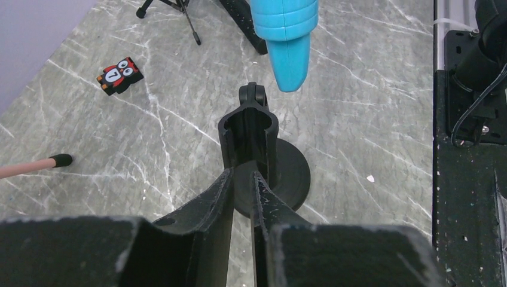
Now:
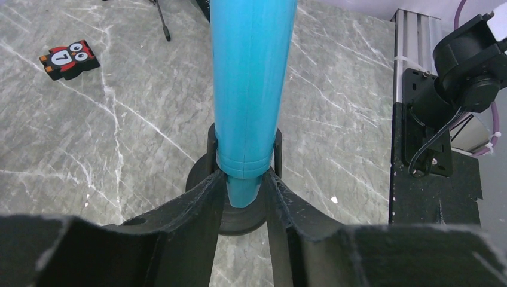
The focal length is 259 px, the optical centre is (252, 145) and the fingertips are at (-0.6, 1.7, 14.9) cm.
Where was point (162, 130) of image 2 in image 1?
[200, 128]
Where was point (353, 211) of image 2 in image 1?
[391, 189]
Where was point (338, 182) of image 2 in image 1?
[374, 161]
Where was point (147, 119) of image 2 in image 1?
[187, 119]
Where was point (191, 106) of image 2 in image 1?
[224, 102]
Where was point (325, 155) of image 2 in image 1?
[358, 135]
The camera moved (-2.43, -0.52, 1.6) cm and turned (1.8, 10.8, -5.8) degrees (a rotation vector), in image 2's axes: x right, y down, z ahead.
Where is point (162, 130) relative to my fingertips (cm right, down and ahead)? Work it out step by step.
In image 1: (200, 128)
Lens distortion: small
Without the rotation = (200, 128) rotated by (-1.8, -10.8, 5.8) degrees = (149, 127)
Shift in x = 149 − 162 = -13 px
Pixels from centre = 149 − 252 = -103 px
Depth = (focal length × move right − pixels from centre × move ahead) / shift = (259 × (-2.43) − (-103) × 1.6) / (-13) = (-629.37 − (-164.8)) / (-13) = -464.57 / (-13) = 35.7 cm
Right of the camera = (x − centre x) × depth / focal length = (162 − 252) × 35.7 / 259 = -12.4 cm
Down from the camera = (y − centre y) × depth / focal length = (130 − 145) × 35.7 / 259 = -2.1 cm
Offset = (right, down, depth) − fingertips = (-12.4, -2.1, 35.7) − (-0.6, 1.7, 14.9) = (-11.8, -3.8, 20.8) cm
Between the fingers? no
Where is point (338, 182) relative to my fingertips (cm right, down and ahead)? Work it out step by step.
In image 1: (374, 161)
Lens distortion: small
Without the rotation = (374, 161) rotated by (-1.8, -10.8, 5.8) degrees = (317, 177)
Shift in x = 317 − 338 = -21 px
Pixels from centre = 317 − 252 = 65 px
Depth = (focal length × move right − pixels from centre × move ahead) / shift = (259 × (-2.43) − 65 × 1.6) / (-21) = (-629.37 − 104) / (-21) = -733.37 / (-21) = 34.9 cm
Right of the camera = (x − centre x) × depth / focal length = (338 − 252) × 34.9 / 259 = 11.6 cm
Down from the camera = (y − centre y) × depth / focal length = (182 − 145) × 34.9 / 259 = 5.0 cm
Offset = (right, down, depth) − fingertips = (11.6, 5.0, 34.9) − (-0.6, 1.7, 14.9) = (12.2, 3.3, 20.0) cm
Between the fingers? no
